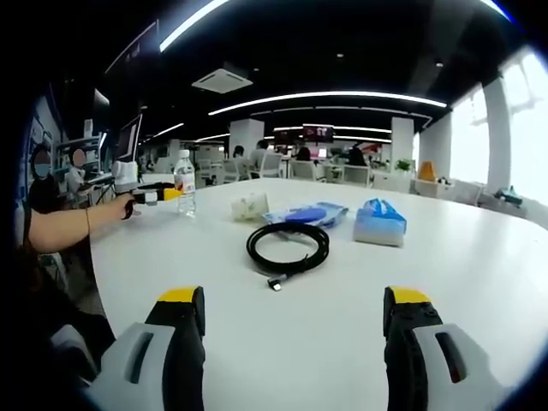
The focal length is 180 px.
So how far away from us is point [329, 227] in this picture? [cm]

~40.6 cm.

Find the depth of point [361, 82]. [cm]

~307.7 cm.

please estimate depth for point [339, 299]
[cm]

~18.7 cm.

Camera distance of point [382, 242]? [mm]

~314 mm.

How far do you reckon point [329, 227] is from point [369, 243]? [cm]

~10.6 cm.

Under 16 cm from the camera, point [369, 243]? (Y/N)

N.

